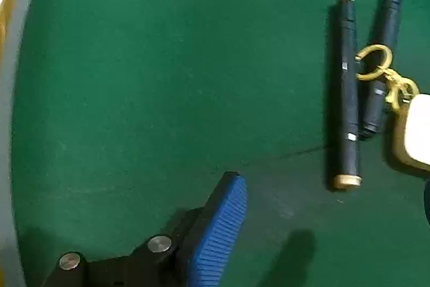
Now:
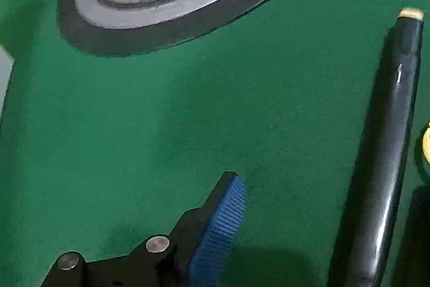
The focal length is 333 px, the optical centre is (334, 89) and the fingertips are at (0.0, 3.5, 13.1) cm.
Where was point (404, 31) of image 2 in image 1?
[344, 7]
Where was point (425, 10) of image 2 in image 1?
out of view
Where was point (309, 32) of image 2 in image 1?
out of view
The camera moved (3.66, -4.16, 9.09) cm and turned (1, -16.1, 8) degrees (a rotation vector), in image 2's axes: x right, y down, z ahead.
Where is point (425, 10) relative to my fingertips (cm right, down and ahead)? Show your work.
In image 1: out of view, so can't triangulate
Depth ≈ 17.4 cm
Right of the camera ≈ 5.0 cm
Down from the camera ≈ -4.3 cm
From the fingertips = (right, down, depth) − fingertips = (5.0, -4.3, 17.4) − (0.0, 3.5, 13.1) = (5.0, -7.8, 4.3) cm
Is that point where the fingertips would close? no
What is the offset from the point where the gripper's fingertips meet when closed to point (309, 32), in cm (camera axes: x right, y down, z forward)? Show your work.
In image 1: out of view, so can't triangulate
Depth ≈ 16.6 cm
Right of the camera = (x − centre x) × depth ÷ focal length = (309 − 334) × 16.6 ÷ 333 = -1.2 cm
Down from the camera = (y − centre y) × depth ÷ focal length = (32 − 89) × 16.6 ÷ 333 = -2.8 cm
From the fingertips = (right, down, depth) − fingertips = (-1.2, -2.8, 16.6) − (0.0, 3.5, 13.1) = (-1.2, -6.3, 3.5) cm
Is that point where the fingertips would close? no
